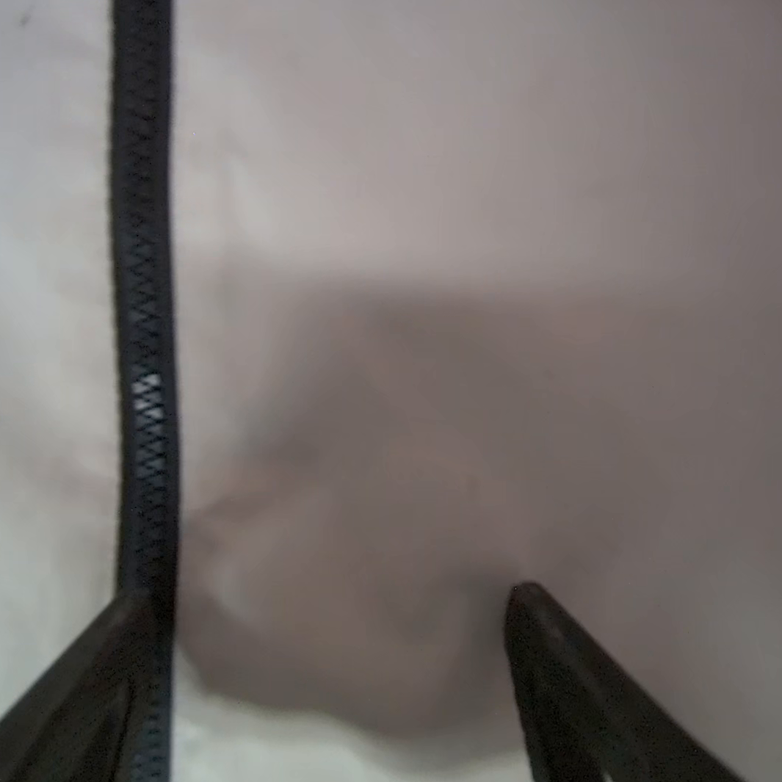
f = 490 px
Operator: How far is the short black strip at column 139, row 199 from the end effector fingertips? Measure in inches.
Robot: 3.4 in away.
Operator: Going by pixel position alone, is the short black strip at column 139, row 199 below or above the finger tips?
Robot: The short black strip at column 139, row 199 appears above the finger tips in the image.
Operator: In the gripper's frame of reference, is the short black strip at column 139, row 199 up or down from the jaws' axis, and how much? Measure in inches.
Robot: Shift 2.8 in up.
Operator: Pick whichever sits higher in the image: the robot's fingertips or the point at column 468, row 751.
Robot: In the image, the robot's fingertips appear higher than the point at column 468, row 751.
